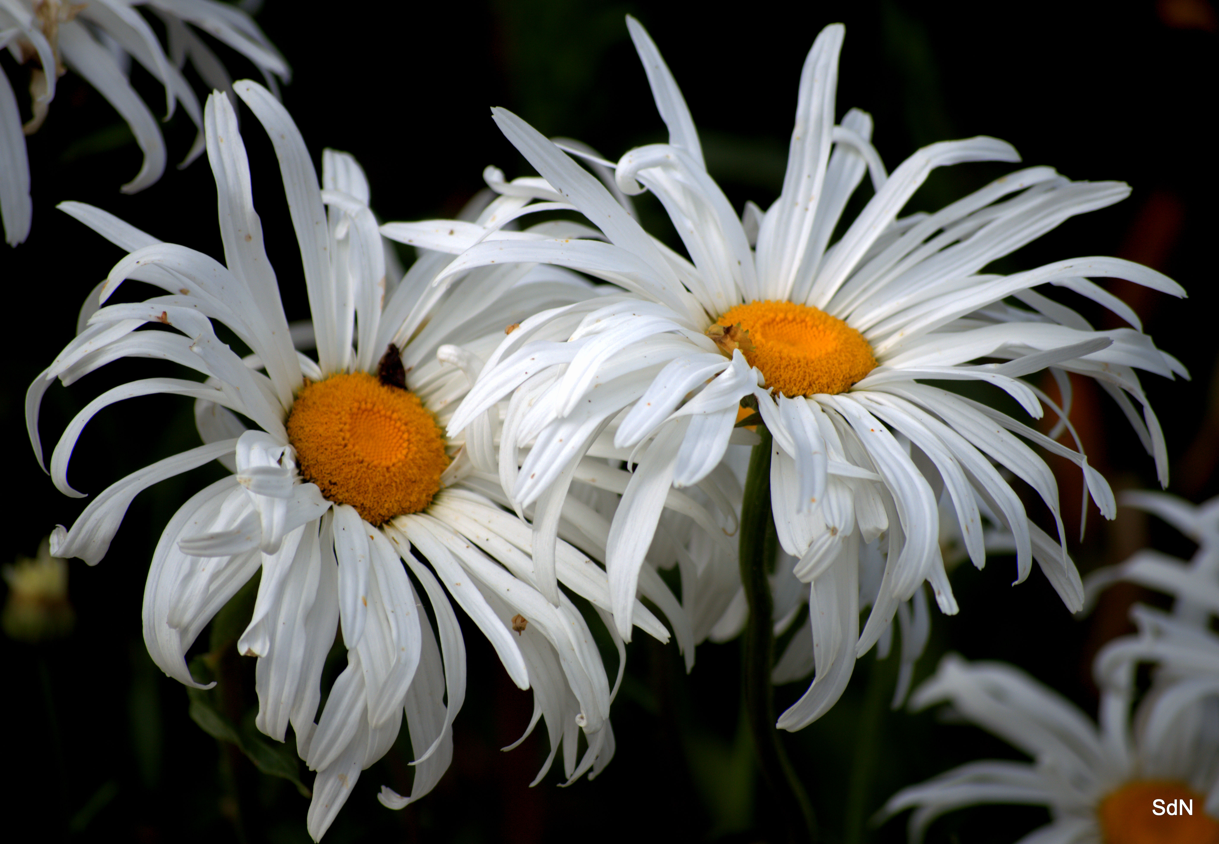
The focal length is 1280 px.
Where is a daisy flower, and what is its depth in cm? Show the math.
Pixel: (813, 349)
Edge pixels: (441, 276), (1154, 422)
Size in the image = √((1154 - 441)² + (422 - 276)²) = 728 px
Real size ≈ 10.0 cm
Distance = focal length × real size / size in the image = 1280 × 10.0 / 728 = 17.6 cm
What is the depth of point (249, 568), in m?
0.164
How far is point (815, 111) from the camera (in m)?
0.196
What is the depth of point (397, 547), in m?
0.174
